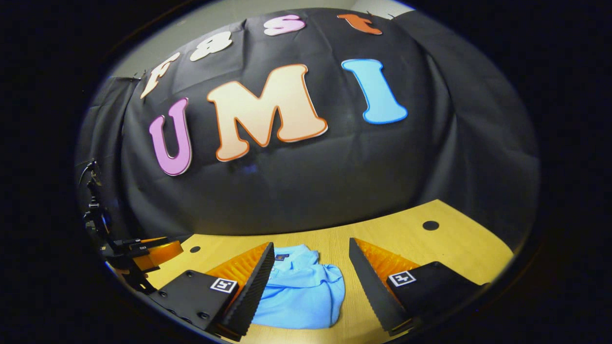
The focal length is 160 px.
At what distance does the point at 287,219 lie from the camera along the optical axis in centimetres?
49.5

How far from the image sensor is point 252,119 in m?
0.421

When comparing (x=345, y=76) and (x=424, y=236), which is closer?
(x=424, y=236)

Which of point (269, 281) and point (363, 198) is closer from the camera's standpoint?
point (269, 281)

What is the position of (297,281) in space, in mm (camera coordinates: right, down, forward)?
(-19, 275, 262)

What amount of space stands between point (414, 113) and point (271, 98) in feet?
1.633

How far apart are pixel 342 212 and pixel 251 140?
38.7cm

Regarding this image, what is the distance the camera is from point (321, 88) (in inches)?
16.83

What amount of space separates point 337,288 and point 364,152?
41.3 centimetres

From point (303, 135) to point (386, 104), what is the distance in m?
0.306

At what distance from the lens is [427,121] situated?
1.424ft

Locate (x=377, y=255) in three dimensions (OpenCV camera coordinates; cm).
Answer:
(5.6, 7.4, 9.6)

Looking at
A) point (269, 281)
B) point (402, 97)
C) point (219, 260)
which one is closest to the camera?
point (269, 281)

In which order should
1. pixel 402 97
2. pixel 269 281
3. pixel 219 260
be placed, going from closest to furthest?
pixel 269 281 < pixel 219 260 < pixel 402 97

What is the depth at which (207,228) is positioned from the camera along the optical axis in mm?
505

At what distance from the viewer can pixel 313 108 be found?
0.427 metres

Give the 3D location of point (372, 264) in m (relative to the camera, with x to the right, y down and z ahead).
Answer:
(0.047, 0.074, 0.084)

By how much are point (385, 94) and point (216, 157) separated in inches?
24.02

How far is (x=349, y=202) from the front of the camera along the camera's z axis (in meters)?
0.479

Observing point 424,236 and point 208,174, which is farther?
point 208,174

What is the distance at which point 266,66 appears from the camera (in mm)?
417

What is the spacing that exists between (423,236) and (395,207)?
19.3 cm

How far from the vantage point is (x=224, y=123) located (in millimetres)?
416
